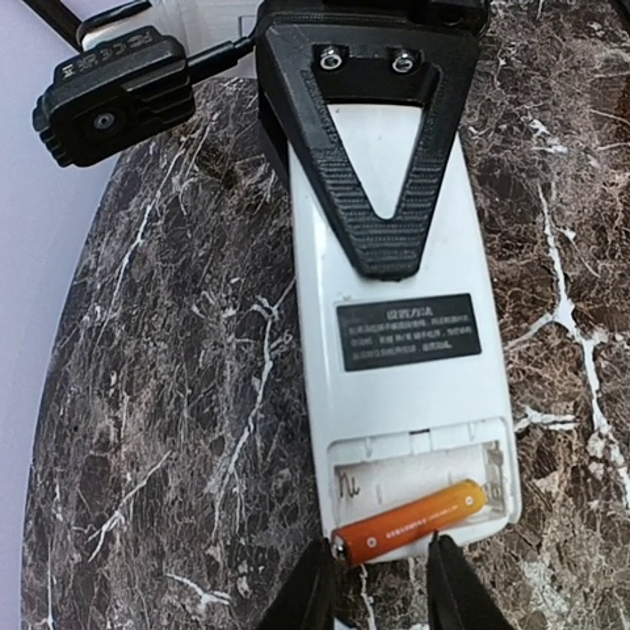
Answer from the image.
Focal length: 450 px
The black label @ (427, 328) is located 0.06m from the end effector's fingertips.
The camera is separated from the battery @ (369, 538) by 0.10m.
